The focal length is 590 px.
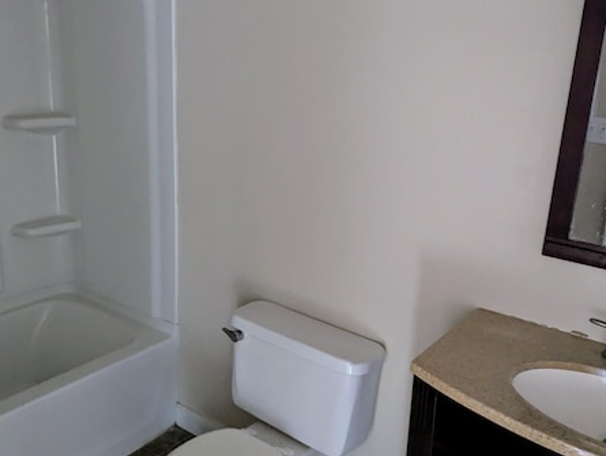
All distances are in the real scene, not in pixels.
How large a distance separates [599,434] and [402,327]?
0.60 metres

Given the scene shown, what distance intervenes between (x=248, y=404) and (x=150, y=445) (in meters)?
0.67

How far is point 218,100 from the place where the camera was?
2021mm

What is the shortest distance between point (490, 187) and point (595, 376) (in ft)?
1.65

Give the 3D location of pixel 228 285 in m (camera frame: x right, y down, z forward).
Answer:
(-0.28, 0.21, 2.19)

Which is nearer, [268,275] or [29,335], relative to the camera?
[268,275]

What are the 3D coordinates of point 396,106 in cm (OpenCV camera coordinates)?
(26, -34, 166)

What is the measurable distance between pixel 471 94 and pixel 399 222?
1.34 feet

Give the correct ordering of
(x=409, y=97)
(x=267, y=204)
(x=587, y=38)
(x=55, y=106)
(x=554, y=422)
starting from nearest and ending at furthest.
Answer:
(x=554, y=422) → (x=587, y=38) → (x=409, y=97) → (x=267, y=204) → (x=55, y=106)

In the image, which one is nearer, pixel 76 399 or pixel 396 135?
pixel 396 135

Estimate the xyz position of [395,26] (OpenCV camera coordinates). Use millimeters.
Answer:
(252, -553, 1618)

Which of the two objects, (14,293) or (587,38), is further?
(14,293)

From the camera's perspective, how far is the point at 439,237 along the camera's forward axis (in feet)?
5.52

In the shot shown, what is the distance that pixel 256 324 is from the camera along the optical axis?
1874 millimetres

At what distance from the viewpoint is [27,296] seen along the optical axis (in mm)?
2549

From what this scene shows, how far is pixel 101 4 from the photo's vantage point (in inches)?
85.8

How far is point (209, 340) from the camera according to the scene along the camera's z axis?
230 centimetres

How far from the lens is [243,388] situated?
76.8 inches

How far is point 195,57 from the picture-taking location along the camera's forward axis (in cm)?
204

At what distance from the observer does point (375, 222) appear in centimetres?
178

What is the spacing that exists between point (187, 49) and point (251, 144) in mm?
434

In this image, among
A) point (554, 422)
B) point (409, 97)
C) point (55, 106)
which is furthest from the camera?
point (55, 106)

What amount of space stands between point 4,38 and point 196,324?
4.56 feet
